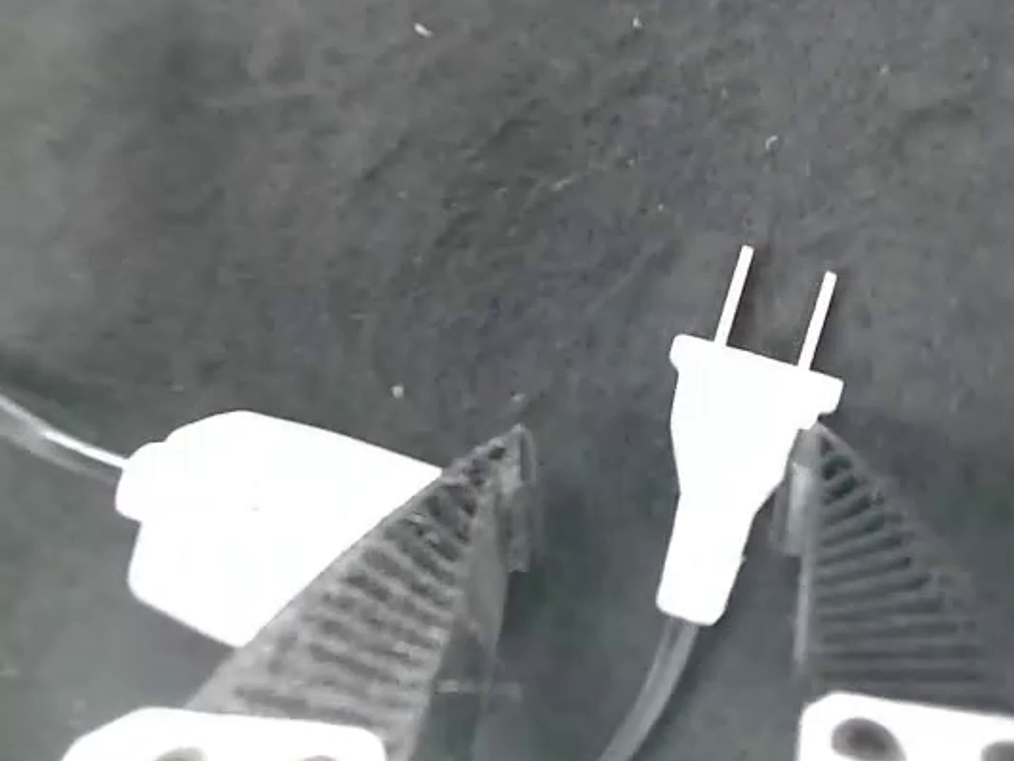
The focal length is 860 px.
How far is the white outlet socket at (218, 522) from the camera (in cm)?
12.3
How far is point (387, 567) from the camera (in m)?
0.098
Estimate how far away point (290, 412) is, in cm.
13.9
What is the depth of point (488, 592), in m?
0.111
